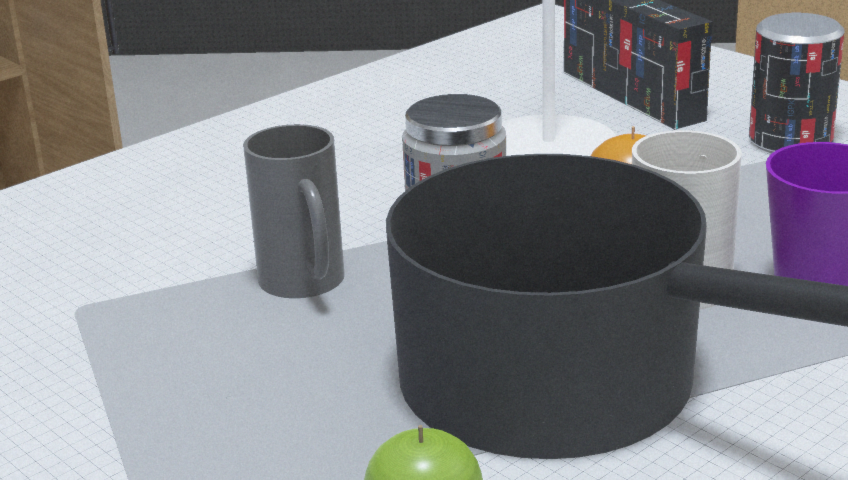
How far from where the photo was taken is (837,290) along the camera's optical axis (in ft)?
2.40

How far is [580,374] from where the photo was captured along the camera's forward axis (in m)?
0.80

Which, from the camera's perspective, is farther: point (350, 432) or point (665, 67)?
point (665, 67)

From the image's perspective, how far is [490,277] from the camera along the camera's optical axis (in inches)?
38.77

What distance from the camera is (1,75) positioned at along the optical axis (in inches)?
91.94

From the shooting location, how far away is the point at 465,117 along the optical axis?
3.487 ft

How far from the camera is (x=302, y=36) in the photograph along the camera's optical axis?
417.5 cm

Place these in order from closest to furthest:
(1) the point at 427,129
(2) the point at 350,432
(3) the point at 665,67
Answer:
1. (2) the point at 350,432
2. (1) the point at 427,129
3. (3) the point at 665,67

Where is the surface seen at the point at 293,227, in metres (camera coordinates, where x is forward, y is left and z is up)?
(0.993, 0.094, 0.009)

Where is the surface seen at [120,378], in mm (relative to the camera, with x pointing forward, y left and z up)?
(931, 205, -94)

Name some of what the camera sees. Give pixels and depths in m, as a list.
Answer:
- box (641,56): 1.293 m
- can (795,80): 1.177 m

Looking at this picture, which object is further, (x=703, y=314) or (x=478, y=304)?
(x=703, y=314)

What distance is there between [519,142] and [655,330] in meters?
0.45

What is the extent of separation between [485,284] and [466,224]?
0.05m

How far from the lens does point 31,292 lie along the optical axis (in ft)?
3.44

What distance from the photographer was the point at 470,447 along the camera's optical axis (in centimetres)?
84.4

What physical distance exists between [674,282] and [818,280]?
0.21 m

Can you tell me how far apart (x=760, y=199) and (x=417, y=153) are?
0.29 m
